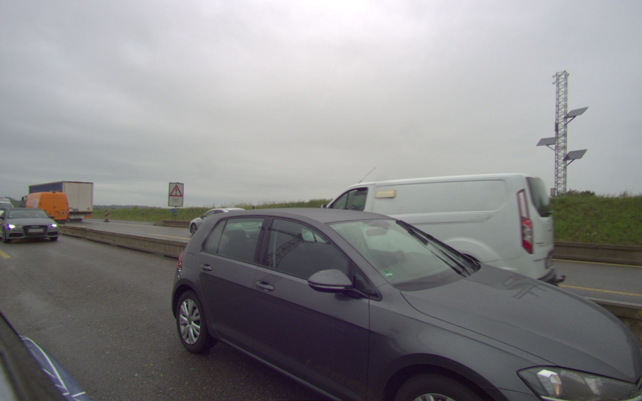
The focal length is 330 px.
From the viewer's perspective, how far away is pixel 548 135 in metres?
4.45

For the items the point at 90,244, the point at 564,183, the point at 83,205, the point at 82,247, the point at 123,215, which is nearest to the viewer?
the point at 564,183

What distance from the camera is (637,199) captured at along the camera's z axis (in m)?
3.86

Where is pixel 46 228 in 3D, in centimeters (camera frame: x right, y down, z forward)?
(-1165, 122, 1440)

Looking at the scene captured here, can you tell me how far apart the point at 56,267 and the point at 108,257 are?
5.22 ft

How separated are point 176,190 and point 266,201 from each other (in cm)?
1026

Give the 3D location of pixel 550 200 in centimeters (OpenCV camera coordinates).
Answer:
(308, 2, 438)

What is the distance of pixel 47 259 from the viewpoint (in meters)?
9.80

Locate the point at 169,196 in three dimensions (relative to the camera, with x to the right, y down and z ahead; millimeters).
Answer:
(-12590, -238, 28679)

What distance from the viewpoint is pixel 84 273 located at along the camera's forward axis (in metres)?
7.66

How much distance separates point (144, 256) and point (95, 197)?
91.8 ft

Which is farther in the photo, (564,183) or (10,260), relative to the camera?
(10,260)

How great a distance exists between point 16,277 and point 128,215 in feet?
162

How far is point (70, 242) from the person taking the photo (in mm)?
14706

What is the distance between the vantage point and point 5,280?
6.94 metres

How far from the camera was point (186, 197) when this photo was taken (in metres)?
29.3

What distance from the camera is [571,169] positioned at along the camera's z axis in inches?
169

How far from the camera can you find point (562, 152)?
428cm

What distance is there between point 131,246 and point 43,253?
8.50 ft

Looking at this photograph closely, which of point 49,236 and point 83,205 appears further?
point 83,205

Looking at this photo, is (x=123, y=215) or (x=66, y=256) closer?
(x=66, y=256)

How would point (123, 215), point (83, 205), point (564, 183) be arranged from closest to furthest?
1. point (564, 183)
2. point (83, 205)
3. point (123, 215)

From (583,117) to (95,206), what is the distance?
125 feet
